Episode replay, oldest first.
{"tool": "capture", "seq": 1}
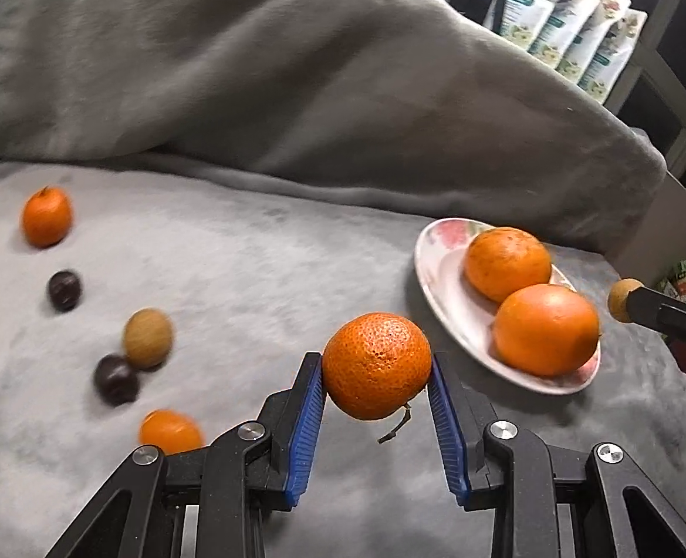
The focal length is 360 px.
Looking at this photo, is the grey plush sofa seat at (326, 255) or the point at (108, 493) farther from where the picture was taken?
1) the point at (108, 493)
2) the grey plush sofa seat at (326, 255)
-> 2
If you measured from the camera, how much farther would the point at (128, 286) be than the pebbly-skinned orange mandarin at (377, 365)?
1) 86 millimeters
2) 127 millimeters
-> 1
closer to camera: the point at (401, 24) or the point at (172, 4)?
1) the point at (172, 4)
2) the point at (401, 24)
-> 1
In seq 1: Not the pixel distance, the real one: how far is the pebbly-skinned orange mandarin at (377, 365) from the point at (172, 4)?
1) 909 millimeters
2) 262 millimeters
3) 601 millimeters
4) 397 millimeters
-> 2
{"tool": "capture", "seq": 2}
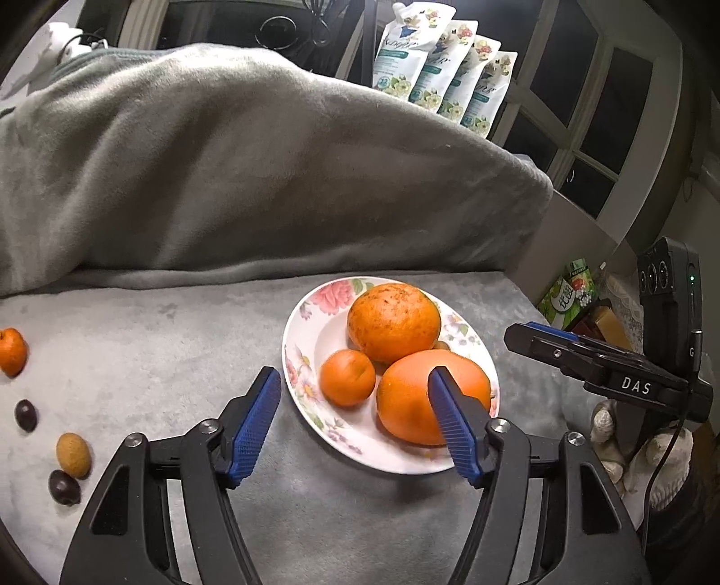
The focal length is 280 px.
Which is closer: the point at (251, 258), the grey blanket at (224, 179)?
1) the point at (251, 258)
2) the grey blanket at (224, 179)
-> 2
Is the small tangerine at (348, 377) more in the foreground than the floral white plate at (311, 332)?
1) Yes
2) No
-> 1
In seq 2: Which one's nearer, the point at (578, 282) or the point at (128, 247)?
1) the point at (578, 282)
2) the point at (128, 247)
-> 2
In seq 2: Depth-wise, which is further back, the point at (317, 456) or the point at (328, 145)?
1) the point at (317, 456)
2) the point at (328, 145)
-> 2
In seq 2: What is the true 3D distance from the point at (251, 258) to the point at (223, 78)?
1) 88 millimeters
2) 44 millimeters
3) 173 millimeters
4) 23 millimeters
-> 3
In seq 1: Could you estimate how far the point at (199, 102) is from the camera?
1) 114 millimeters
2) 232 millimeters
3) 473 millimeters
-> 2
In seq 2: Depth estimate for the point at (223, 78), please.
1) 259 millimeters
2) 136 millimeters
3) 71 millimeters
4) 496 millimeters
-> 2
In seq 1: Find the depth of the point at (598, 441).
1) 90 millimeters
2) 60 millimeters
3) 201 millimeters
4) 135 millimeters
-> 3
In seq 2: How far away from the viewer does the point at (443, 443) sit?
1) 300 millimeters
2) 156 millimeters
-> 2
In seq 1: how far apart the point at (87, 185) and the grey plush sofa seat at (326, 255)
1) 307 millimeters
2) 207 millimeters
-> 2
